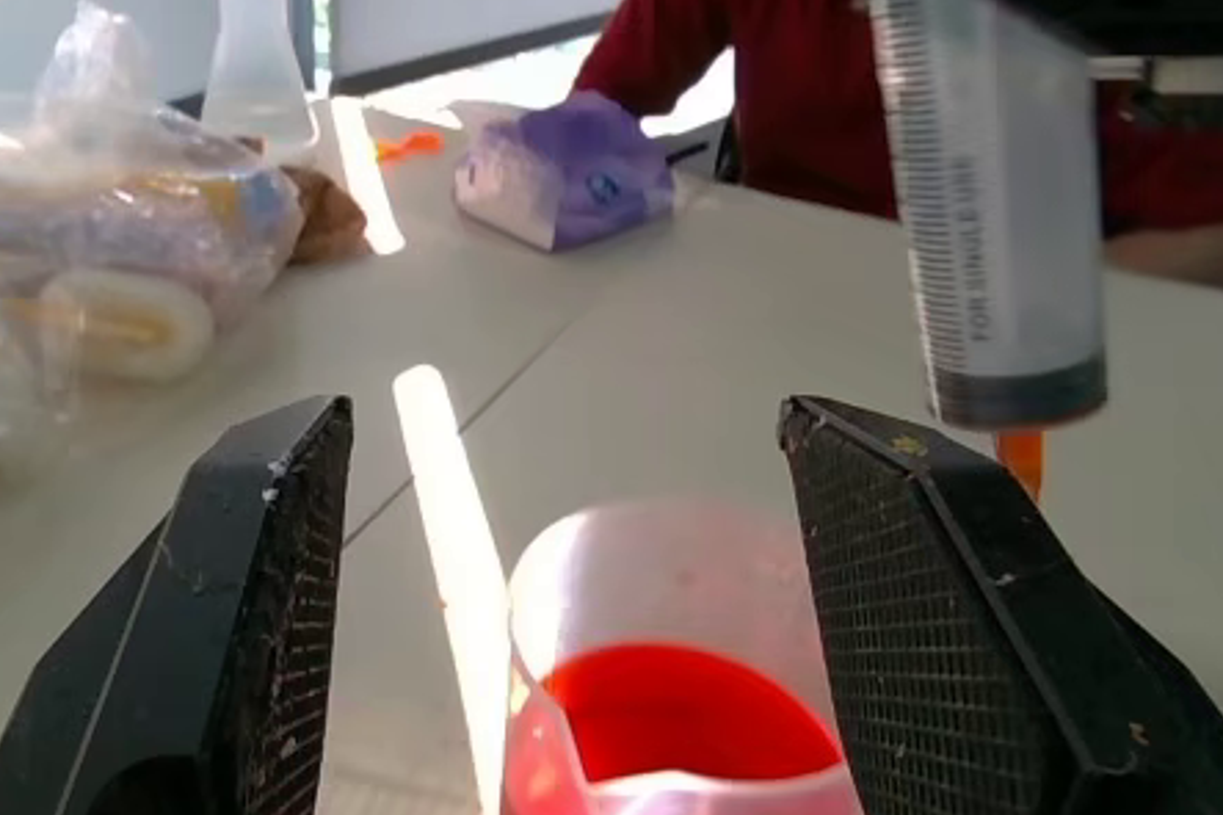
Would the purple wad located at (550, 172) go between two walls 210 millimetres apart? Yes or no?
Yes

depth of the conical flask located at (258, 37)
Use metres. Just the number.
0.775

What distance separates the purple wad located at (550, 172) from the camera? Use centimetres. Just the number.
68.5

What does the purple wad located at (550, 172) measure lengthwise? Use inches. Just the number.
5.6

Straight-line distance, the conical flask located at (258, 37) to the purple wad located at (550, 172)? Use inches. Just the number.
9.6

